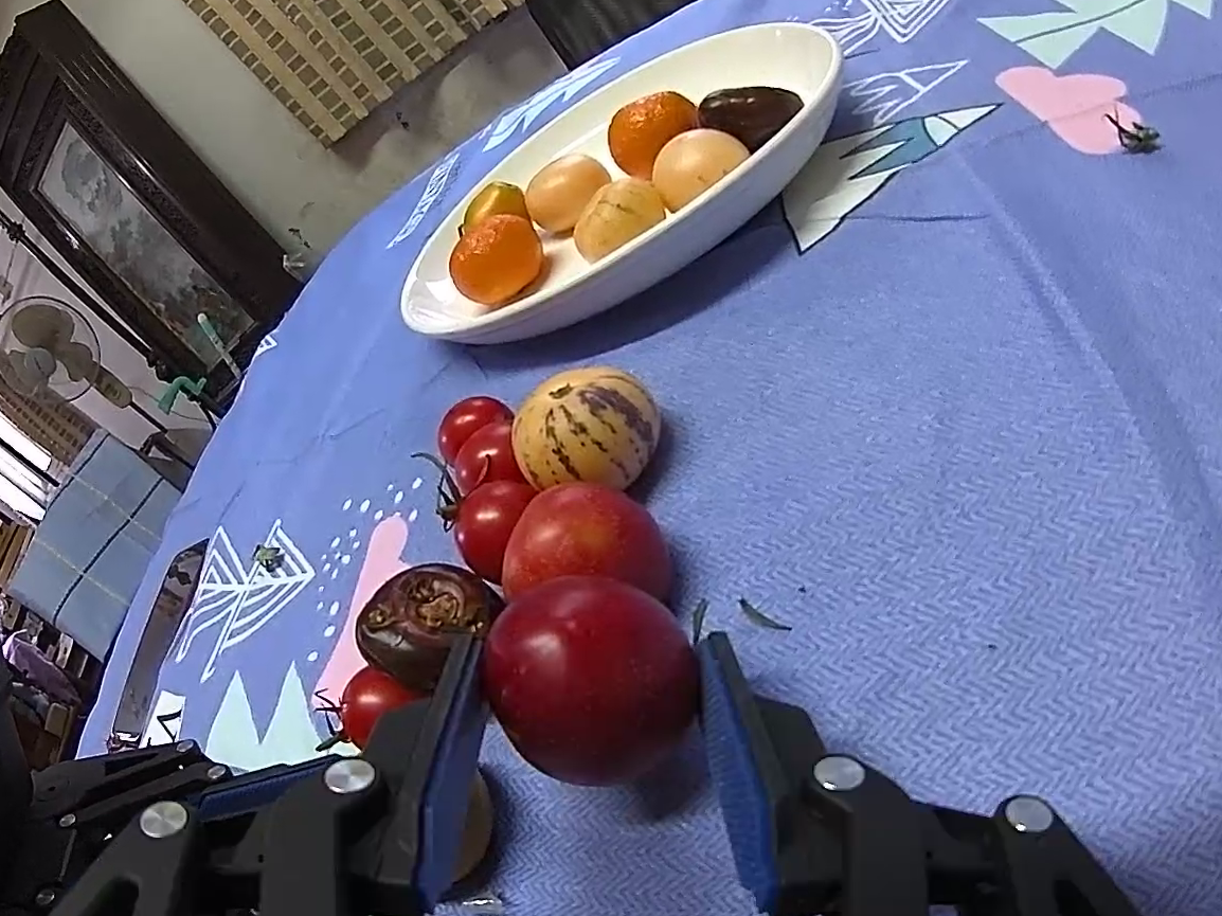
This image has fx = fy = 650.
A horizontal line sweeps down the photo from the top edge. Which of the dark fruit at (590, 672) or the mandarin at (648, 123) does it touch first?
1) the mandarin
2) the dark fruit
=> 1
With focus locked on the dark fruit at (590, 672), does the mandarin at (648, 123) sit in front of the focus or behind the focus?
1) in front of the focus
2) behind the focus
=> 2
